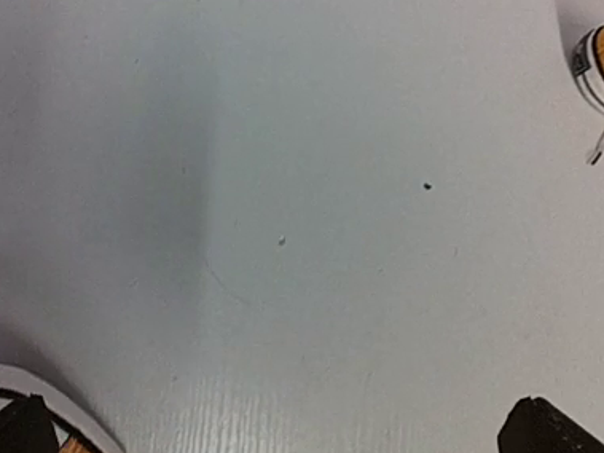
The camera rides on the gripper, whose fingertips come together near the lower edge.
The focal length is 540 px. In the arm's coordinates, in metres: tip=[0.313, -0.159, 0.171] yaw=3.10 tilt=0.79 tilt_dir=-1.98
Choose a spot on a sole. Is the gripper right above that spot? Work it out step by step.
Sole: at (596, 91)
Spot straight below the gripper: (166, 357)
Gap right in the picture: about 0.303 m
Gap up in the picture: about 0.173 m
Picture right, in the arm's axes = (cos(yaw), sin(yaw)) = (cos(3.10), sin(3.10)) = (-0.999, 0.042)
Picture up, in the arm's axes = (-sin(yaw), cos(yaw)) = (-0.042, -0.999)
Move = gap right * picture right + gap up * picture up = 0.303 * (-0.999, 0.042) + 0.173 * (-0.042, -0.999) = (-0.310, -0.160) m
Target = tip + move = (0.313, -0.159) + (-0.310, -0.160) = (0.003, -0.319) m
Distance to move = sqrt((-0.310)^2 + (-0.160)^2) = 0.349 m
Lined up (within 0.02 m)? 0.349 >= 0.02, so no
